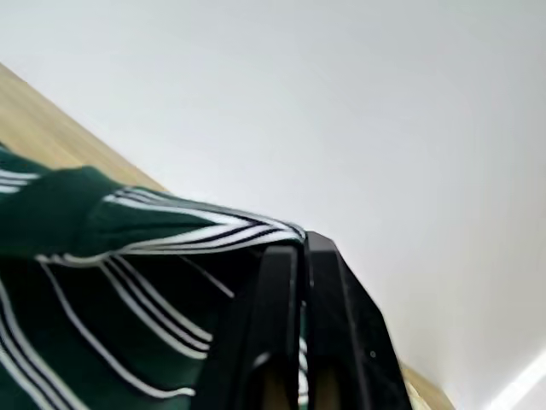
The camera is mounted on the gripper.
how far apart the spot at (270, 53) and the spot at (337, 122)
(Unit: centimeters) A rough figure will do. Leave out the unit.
18

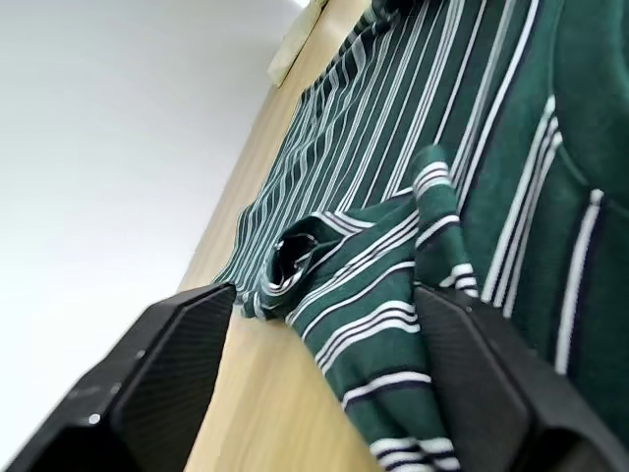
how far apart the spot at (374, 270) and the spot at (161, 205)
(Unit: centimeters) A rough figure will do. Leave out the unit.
63

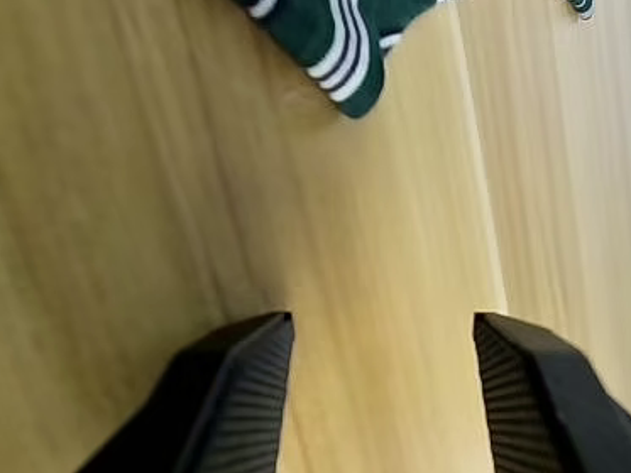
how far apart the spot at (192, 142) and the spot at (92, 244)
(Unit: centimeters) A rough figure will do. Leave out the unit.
3

